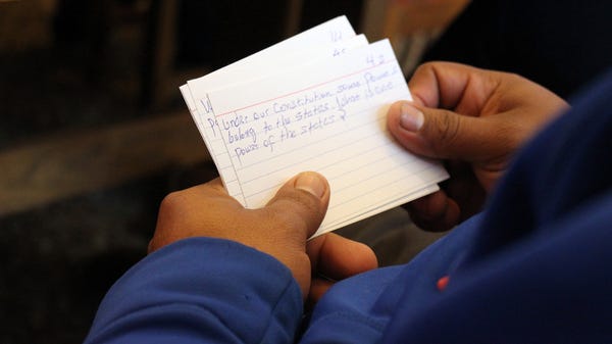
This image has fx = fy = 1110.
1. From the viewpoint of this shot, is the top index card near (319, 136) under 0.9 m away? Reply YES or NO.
YES
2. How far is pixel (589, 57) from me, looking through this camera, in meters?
0.665 m
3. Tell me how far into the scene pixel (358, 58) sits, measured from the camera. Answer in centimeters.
56.8 cm
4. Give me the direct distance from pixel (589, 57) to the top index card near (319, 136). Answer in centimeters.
20.3 cm
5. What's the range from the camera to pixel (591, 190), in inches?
13.1 in
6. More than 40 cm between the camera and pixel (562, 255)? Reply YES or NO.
NO
